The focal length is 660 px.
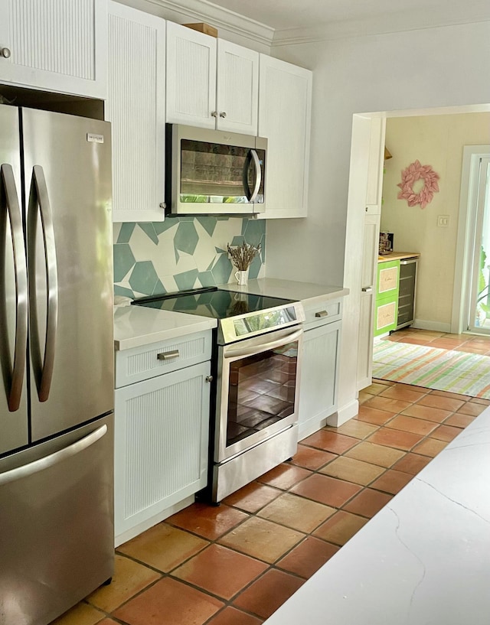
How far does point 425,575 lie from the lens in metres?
1.01

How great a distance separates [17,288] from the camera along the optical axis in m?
1.93

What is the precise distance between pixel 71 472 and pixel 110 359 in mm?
409

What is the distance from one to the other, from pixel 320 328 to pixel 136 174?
4.96ft

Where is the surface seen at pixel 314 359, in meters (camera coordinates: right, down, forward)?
(0.41, 0.28, 3.90)

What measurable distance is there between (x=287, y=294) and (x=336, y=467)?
1016mm

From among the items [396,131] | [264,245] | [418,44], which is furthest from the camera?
[396,131]

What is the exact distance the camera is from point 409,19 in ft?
12.0

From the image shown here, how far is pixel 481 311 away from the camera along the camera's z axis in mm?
7320

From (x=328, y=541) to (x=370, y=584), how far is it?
1979mm

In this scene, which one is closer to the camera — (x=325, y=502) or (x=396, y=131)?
(x=325, y=502)

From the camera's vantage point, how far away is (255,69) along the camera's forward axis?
11.8 feet

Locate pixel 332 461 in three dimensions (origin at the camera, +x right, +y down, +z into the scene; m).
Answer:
(0.50, 0.85, 3.73)

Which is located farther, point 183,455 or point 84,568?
point 183,455

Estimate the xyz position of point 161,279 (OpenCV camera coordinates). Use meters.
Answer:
(-0.46, -0.18, 3.62)

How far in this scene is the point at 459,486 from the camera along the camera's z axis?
1.34 m

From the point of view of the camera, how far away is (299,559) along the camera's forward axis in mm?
2719

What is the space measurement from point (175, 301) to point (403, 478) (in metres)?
1.54

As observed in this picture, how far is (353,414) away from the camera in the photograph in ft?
14.8

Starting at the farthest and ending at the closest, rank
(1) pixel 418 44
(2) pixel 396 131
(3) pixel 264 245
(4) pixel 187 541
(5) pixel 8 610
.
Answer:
1. (2) pixel 396 131
2. (3) pixel 264 245
3. (1) pixel 418 44
4. (4) pixel 187 541
5. (5) pixel 8 610

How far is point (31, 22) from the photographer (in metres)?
2.21

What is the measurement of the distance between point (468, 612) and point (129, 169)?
2.41m

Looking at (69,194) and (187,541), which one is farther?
(187,541)
